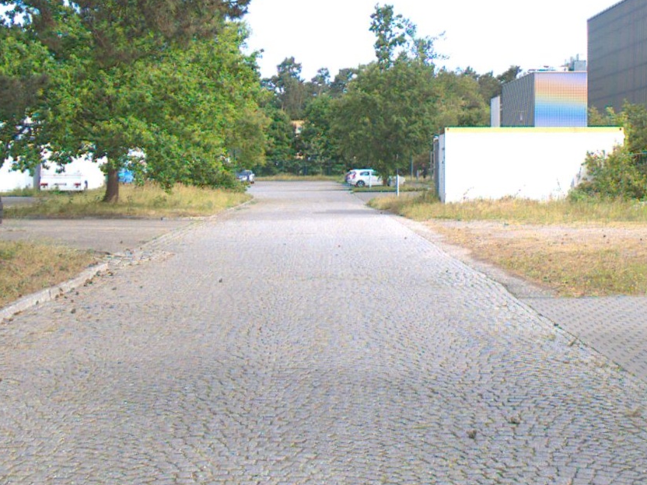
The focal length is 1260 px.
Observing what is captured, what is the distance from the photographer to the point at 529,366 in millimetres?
9847

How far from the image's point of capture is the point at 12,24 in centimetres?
4544

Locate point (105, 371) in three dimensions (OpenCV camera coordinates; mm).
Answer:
(-1676, 939, 9776)

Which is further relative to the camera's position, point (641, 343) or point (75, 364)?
point (641, 343)

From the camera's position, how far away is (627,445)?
7137 mm

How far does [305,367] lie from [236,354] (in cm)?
88

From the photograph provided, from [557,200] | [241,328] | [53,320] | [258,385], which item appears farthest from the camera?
[557,200]

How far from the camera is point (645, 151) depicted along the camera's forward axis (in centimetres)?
4292

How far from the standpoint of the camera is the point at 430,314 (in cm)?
1332

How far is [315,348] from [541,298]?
17.1ft

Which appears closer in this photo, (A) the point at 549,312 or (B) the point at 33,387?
(B) the point at 33,387

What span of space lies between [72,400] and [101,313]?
215 inches

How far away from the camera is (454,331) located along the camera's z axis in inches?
469

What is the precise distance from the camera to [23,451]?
23.1 feet

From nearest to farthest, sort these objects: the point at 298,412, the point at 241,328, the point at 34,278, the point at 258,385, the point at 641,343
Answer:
the point at 298,412 → the point at 258,385 → the point at 641,343 → the point at 241,328 → the point at 34,278

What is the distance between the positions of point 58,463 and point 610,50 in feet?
228

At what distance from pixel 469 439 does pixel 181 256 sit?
16.7 meters

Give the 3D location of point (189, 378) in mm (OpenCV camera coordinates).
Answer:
(-987, 950, 9370)

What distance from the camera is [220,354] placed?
1051 centimetres

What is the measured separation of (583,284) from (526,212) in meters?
21.5

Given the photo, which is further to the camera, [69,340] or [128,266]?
[128,266]

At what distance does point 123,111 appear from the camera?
40.5m

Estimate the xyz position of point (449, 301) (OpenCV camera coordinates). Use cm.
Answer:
(147, 66, 1468)
